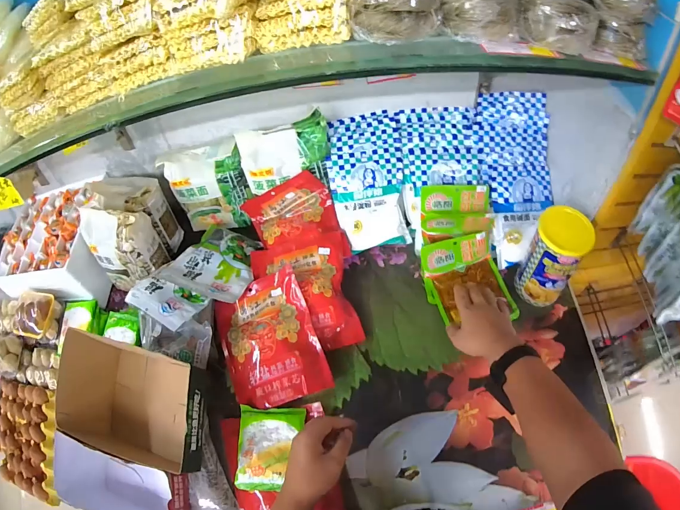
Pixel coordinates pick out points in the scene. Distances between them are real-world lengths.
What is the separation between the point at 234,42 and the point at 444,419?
623 millimetres

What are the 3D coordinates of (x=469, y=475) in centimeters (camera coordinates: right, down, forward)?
(18.9, 36.3, 49.5)

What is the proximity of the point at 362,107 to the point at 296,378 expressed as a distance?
1.800 ft

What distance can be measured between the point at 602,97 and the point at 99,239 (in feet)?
3.352

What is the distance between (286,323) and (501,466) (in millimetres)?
446

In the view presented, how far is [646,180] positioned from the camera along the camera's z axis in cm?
43.8

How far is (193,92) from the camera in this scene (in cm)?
36.9

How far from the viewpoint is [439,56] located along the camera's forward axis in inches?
13.51

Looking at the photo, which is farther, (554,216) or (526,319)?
(526,319)

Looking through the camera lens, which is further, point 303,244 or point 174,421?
point 303,244

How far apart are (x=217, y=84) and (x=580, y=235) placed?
569 millimetres

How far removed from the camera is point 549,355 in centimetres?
58.7

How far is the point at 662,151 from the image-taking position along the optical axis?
0.388 meters

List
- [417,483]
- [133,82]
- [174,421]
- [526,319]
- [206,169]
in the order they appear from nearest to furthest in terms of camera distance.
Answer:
[133,82] < [417,483] < [174,421] < [526,319] < [206,169]

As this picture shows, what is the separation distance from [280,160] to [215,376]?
44.3 centimetres

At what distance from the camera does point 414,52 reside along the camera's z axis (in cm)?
34.9

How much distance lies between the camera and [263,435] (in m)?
0.561

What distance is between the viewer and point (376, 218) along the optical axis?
0.763m

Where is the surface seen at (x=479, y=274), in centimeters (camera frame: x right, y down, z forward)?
(27.5, 4.1, 69.4)

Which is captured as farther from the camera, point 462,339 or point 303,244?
point 303,244

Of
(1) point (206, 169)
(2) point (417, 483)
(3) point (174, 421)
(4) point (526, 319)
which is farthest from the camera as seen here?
(1) point (206, 169)

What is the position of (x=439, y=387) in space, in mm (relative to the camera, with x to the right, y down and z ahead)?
(163, 231, 595)

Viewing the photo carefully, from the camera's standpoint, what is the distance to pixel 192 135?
77.3 centimetres
